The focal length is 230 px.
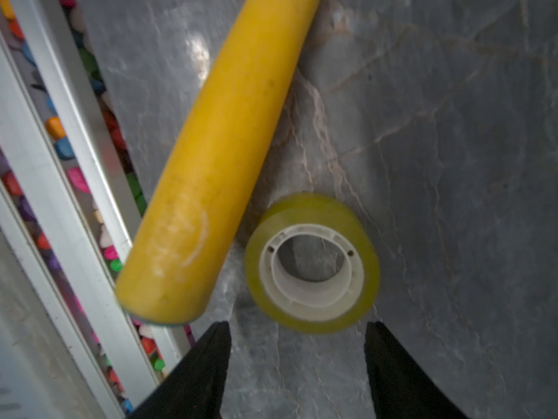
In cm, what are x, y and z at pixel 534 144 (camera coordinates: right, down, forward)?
(8.9, -2.1, 7.5)

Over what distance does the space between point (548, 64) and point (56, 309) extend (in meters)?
0.223

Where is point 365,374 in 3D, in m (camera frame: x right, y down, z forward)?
(0.042, 0.074, 0.112)

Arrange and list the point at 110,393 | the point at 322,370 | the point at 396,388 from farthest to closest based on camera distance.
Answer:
the point at 110,393
the point at 322,370
the point at 396,388

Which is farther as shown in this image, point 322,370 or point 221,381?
point 322,370

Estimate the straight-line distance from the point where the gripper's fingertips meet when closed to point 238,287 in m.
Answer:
0.031

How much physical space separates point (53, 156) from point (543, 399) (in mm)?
241

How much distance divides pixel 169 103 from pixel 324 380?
13.2 cm

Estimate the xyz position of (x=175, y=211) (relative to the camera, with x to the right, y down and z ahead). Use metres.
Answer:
(-0.025, 0.000, 0.059)

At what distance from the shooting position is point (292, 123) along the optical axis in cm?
8.3

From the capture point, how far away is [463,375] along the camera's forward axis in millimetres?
106

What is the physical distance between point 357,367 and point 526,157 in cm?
10.6

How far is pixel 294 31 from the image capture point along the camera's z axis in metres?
0.061

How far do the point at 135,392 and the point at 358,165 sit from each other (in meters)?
0.162

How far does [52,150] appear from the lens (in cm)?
10.1

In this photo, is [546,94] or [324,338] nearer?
[546,94]

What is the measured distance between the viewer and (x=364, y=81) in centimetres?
7.6

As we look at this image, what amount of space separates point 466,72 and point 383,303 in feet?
0.281

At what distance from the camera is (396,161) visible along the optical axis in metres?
0.082

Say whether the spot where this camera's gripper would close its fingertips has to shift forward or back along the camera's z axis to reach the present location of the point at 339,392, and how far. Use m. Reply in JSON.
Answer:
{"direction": "forward", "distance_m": 0.021}

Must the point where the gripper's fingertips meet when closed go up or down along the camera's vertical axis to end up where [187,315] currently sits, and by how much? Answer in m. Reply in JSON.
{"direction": "up", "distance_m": 0.022}

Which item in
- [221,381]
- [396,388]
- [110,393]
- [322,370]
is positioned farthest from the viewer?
[110,393]

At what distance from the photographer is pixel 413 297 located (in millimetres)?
97

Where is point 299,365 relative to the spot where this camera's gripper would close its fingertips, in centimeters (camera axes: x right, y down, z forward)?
(0.3, 2.1, 1.9)

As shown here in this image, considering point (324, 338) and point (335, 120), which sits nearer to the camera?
point (335, 120)

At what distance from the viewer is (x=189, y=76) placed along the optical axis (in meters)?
0.082

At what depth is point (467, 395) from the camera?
0.359 feet
